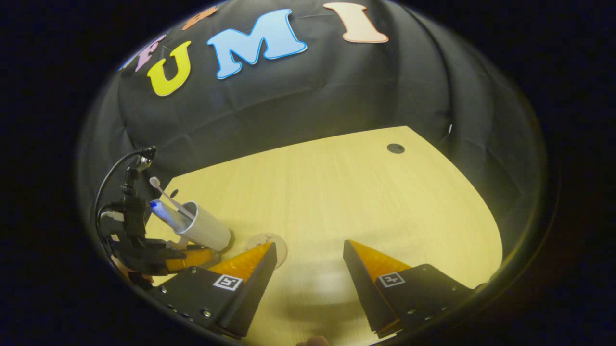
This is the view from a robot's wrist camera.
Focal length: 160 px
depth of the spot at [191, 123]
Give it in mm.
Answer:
499
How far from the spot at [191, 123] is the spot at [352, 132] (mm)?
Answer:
692
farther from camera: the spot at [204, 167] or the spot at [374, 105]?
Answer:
spot at [204, 167]
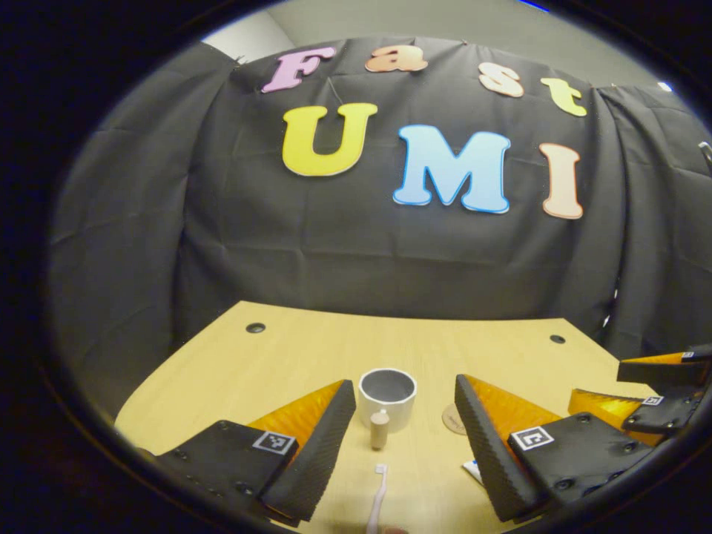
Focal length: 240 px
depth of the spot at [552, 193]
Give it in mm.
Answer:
519
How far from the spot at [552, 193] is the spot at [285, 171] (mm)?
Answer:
823
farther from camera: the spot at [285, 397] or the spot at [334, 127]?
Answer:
spot at [334, 127]
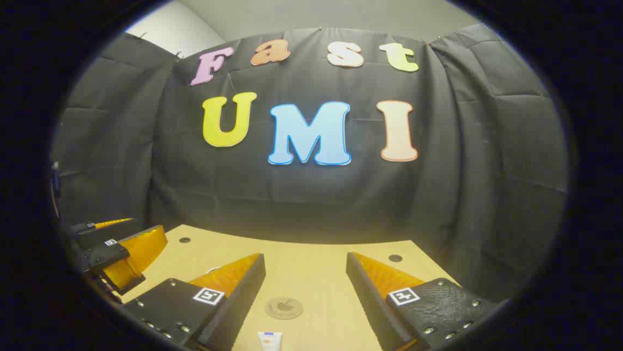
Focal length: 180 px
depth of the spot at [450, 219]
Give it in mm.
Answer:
604
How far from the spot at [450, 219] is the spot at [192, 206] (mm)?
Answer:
1307
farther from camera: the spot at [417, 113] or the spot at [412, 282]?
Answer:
spot at [417, 113]
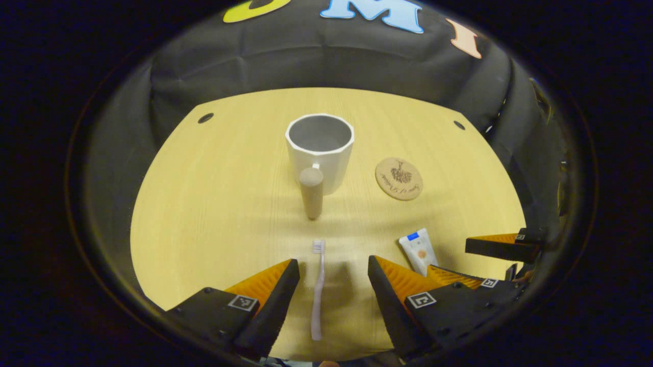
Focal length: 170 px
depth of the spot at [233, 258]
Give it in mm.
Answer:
170
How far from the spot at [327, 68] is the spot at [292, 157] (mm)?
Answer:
459
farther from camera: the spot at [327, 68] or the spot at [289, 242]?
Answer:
spot at [327, 68]
